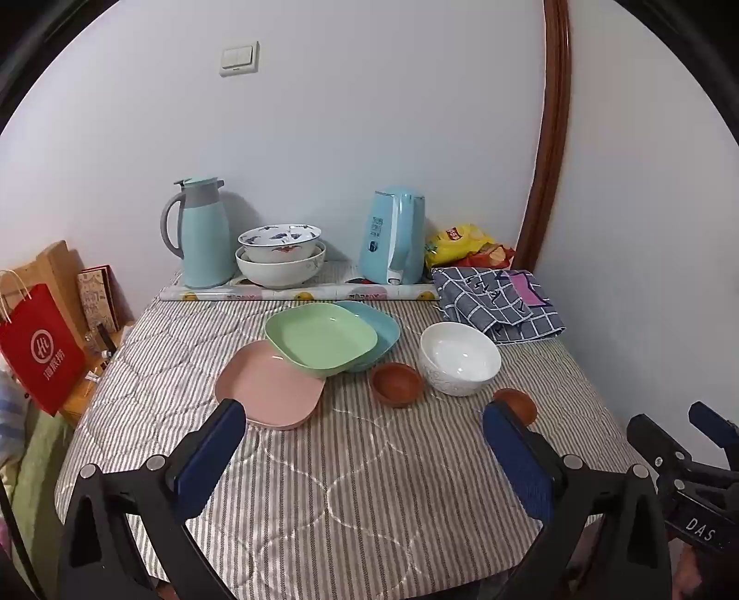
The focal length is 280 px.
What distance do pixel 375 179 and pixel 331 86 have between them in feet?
0.85

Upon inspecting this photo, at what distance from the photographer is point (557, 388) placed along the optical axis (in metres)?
0.41

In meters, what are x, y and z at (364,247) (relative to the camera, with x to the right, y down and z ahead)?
(-0.002, -0.160, 0.602)

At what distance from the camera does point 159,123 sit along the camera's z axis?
426 millimetres

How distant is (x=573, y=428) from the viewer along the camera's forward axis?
334mm

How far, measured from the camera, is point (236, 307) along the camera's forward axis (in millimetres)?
518

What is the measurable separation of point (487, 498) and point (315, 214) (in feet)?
2.16

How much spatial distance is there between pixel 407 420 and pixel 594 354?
53.2 centimetres

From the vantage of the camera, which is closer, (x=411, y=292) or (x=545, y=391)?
(x=545, y=391)

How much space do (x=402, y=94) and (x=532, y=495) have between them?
0.72 m

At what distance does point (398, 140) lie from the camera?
22.32 inches

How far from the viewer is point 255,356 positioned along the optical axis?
40.1 cm

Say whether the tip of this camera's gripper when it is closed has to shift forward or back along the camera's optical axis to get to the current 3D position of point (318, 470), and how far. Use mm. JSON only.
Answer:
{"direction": "forward", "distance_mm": 153}

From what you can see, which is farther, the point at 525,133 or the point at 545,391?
the point at 525,133

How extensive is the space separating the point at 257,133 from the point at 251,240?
259 millimetres

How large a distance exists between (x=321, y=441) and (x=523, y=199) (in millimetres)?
805

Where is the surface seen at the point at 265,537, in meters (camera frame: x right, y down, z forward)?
(-0.100, 0.217, 0.210)

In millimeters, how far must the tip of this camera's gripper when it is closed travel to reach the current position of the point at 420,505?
216

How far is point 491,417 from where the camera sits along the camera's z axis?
0.10 meters

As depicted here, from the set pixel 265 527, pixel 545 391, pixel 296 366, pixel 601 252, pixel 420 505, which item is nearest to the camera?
pixel 265 527

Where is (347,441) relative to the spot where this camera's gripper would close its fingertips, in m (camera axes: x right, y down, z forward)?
(-0.021, 0.110, 0.187)

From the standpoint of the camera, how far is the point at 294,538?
215 mm

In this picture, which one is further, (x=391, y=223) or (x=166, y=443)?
(x=391, y=223)

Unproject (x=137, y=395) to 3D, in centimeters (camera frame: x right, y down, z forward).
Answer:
(-34.6, 11.4, 31.8)

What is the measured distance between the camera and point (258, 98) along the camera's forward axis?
1.509ft

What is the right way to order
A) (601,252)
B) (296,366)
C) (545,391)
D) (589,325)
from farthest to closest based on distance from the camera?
(589,325) > (601,252) > (545,391) > (296,366)

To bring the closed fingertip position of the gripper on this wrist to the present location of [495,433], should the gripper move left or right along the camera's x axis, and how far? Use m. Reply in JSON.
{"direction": "right", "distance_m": 0.052}
